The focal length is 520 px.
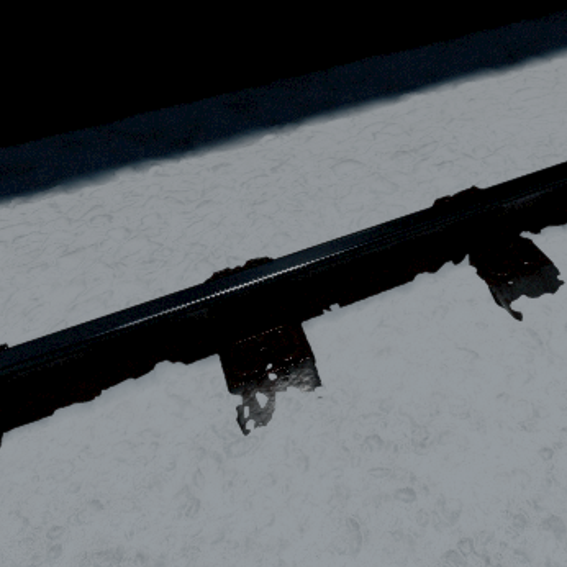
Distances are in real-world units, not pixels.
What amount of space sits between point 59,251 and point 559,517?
1.83m

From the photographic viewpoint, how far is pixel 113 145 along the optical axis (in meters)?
2.78

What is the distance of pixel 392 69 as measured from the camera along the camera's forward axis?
2.89 m

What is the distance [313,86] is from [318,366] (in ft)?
6.31

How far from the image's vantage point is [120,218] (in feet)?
7.35

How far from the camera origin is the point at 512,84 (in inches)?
100

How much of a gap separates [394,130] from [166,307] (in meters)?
1.42

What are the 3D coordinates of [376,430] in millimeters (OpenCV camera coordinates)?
(252, 376, 1427)

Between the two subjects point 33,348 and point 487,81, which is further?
point 487,81

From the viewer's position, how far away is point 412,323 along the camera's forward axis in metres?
1.61

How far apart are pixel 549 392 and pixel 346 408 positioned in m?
0.55

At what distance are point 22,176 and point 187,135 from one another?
79 centimetres

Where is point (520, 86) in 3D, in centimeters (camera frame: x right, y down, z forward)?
(125, -105, 252)

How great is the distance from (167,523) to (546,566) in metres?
0.87

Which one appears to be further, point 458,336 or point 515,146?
point 515,146

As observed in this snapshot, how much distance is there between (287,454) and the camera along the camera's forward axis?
143cm

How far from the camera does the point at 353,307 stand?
167 cm

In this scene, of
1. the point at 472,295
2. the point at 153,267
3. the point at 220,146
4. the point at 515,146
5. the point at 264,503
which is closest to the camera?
the point at 264,503

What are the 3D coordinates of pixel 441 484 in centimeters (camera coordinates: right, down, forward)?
(39, 48, 130)

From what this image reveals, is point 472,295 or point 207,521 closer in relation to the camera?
point 207,521

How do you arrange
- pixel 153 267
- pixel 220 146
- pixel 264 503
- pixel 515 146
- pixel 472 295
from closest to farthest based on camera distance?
pixel 264 503, pixel 472 295, pixel 153 267, pixel 515 146, pixel 220 146

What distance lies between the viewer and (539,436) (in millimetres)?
1331

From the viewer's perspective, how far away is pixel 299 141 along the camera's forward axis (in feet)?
8.15
